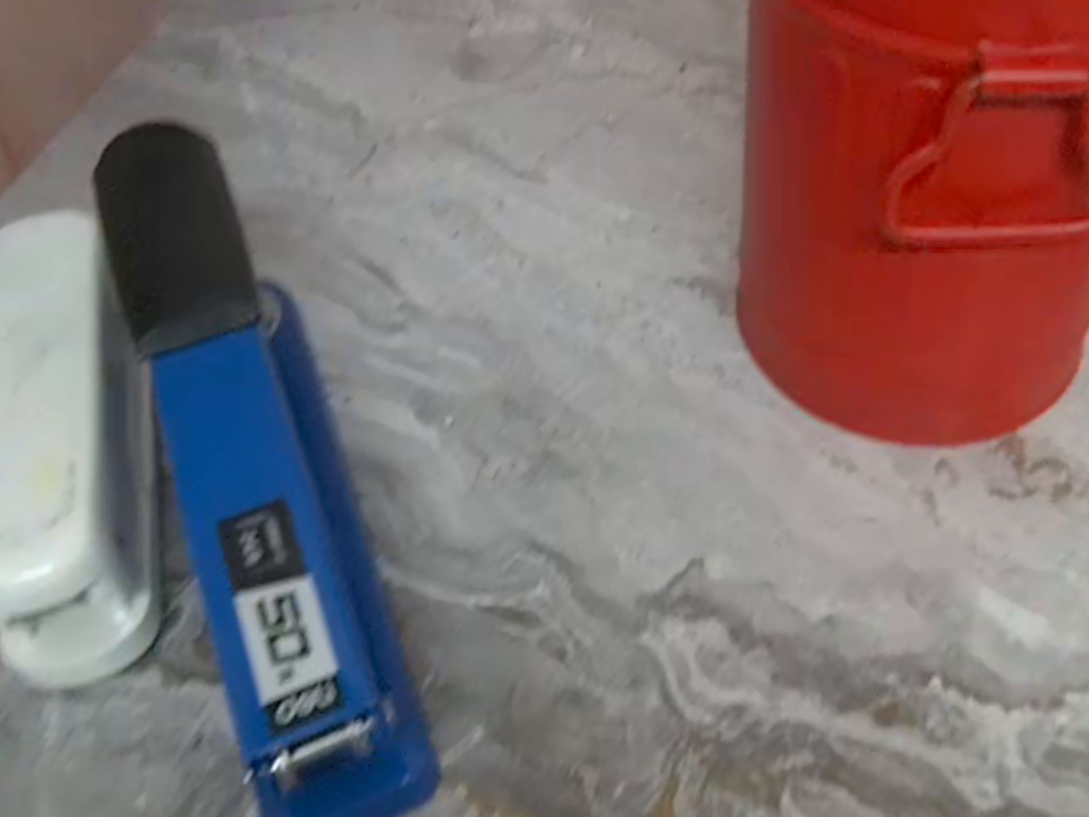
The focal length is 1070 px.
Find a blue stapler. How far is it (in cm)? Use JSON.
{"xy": [270, 497], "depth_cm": 19.7}
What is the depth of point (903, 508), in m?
0.245
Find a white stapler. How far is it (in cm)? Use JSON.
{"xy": [27, 449], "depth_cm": 21.1}
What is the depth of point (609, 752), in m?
0.210
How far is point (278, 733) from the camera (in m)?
0.178
